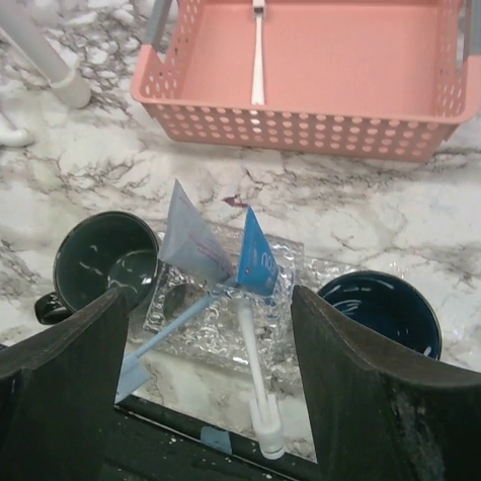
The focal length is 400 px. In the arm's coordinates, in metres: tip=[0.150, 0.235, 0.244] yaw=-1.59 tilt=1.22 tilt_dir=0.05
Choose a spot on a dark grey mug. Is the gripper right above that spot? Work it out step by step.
Dark grey mug: at (105, 263)
Spot straight below the gripper: (256, 338)
Gap right in the image ≈ -0.150 m
Gap up in the image ≈ 0.080 m
Image right, in the arm's axes = (cos(yaw), sin(yaw)) = (cos(-1.59), sin(-1.59)) = (-0.019, -1.000)
Image up, in the arm's axes = (-sin(yaw), cos(yaw)) = (1.000, -0.019)
Move = gap right × image right + gap up × image up = -0.150 × (-0.019, -1.000) + 0.080 × (1.000, -0.019) = (0.083, 0.148) m
New position = tip + move = (0.150, 0.235) + (0.083, 0.148) = (0.233, 0.383) m
Distance to move = √(0.083² + 0.148²) = 0.170 m
Lined up (within 0.02 m)? 0.170 ≥ 0.02, so no
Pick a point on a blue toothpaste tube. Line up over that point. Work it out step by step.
Blue toothpaste tube: at (256, 257)
Spot straight below the gripper: (256, 338)
Gap right in the image ≈ 0.008 m
Gap up in the image ≈ 0.043 m
Image right, in the arm's axes = (cos(yaw), sin(yaw)) = (cos(-1.59), sin(-1.59)) = (-0.019, -1.000)
Image up, in the arm's axes = (-sin(yaw), cos(yaw)) = (1.000, -0.019)
Move = gap right × image right + gap up × image up = 0.008 × (-0.019, -1.000) + 0.043 × (1.000, -0.019) = (0.043, -0.009) m
New position = tip + move = (0.150, 0.235) + (0.043, -0.009) = (0.193, 0.226) m
Distance to move = √(0.043² + (-0.009)²) = 0.044 m
Lined up before the move (within 0.02 m)? 0.044 ≥ 0.02, so no
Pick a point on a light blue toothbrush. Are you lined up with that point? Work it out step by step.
Light blue toothbrush: at (169, 328)
Spot straight below the gripper: (256, 338)
Gap right in the image ≈ -0.062 m
Gap up in the image ≈ 0.008 m
Image right, in the arm's axes = (cos(yaw), sin(yaw)) = (cos(-1.59), sin(-1.59)) = (-0.019, -1.000)
Image up, in the arm's axes = (-sin(yaw), cos(yaw)) = (1.000, -0.019)
Move = gap right × image right + gap up × image up = -0.062 × (-0.019, -1.000) + 0.008 × (1.000, -0.019) = (0.009, 0.062) m
New position = tip + move = (0.150, 0.235) + (0.009, 0.062) = (0.159, 0.297) m
Distance to move = √(0.009² + 0.062²) = 0.063 m
Lined up (within 0.02 m)? 0.063 ≥ 0.02, so no
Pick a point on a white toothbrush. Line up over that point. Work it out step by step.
White toothbrush: at (254, 370)
Spot straight below the gripper: (256, 338)
Gap right in the image ≈ 0.001 m
Gap up in the image ≈ -0.022 m
Image right, in the arm's axes = (cos(yaw), sin(yaw)) = (cos(-1.59), sin(-1.59)) = (-0.019, -1.000)
Image up, in the arm's axes = (-sin(yaw), cos(yaw)) = (1.000, -0.019)
Move = gap right × image right + gap up × image up = 0.001 × (-0.019, -1.000) + (-0.022) × (1.000, -0.019) = (-0.022, -0.001) m
New position = tip + move = (0.150, 0.235) + (-0.022, -0.001) = (0.128, 0.234) m
Distance to move = √((-0.022)² + (-0.001)²) = 0.022 m
Lined up before the move (within 0.02 m)? 0.022 ≥ 0.02, so no
